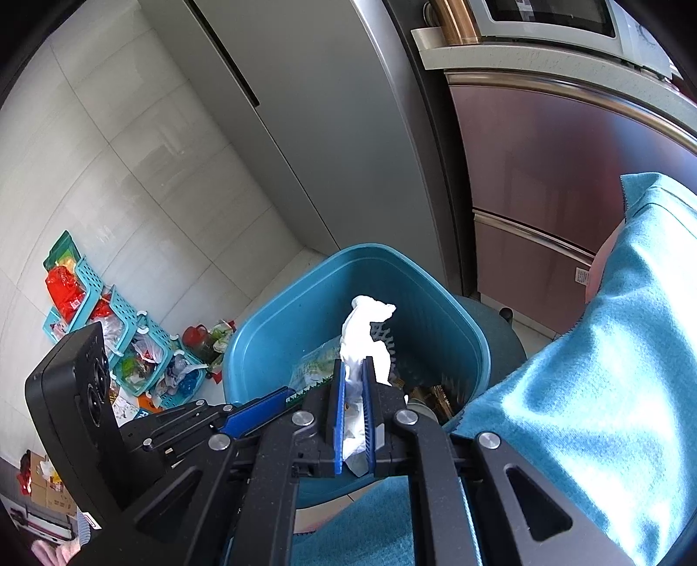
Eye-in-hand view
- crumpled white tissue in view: yes
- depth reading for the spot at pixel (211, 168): 98.9 centimeters
